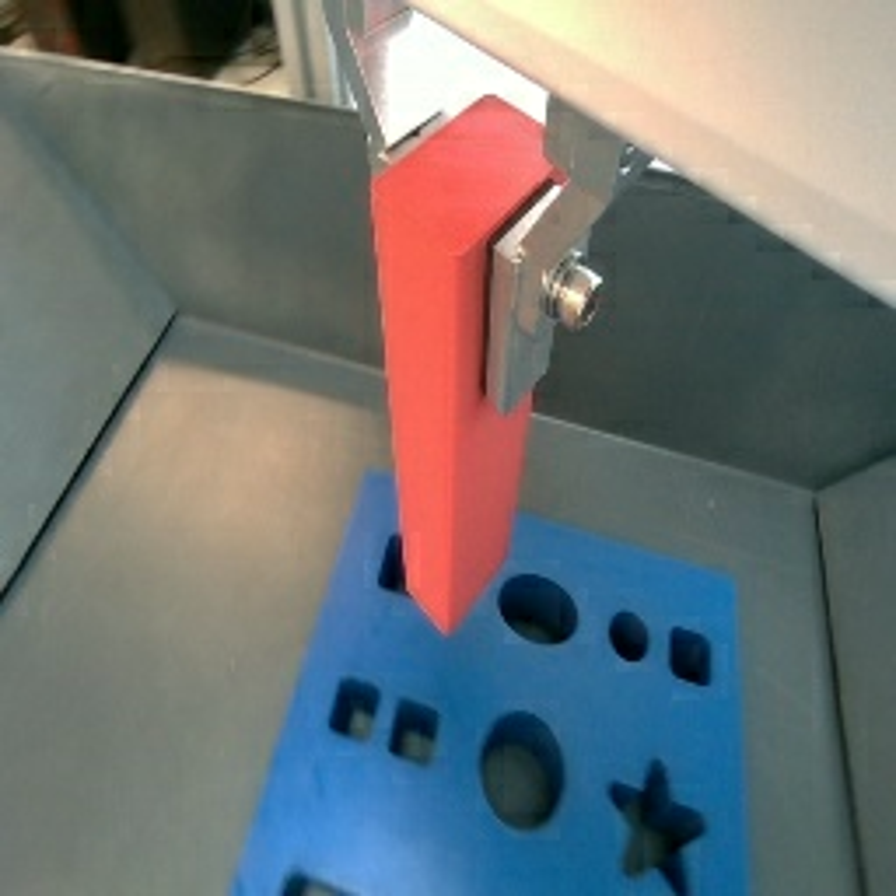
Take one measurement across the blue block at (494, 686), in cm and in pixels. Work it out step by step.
Physical size ≈ 23.3 cm
Edge pixels: (299, 686), (736, 686)
Apparent size = 736 − 299 = 437 px
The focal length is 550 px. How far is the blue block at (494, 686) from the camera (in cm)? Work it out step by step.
Depth = focal length × physical size ÷ apparent size = 550 × 23.3 ÷ 437 = 29.3 cm
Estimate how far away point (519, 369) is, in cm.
13.4
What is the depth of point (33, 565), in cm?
37.7
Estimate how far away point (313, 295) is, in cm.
44.0
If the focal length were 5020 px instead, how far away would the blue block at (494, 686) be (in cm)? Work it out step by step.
Depth = focal length × physical size ÷ apparent size = 5020 × 23.3 ÷ 437 = 267.7 cm
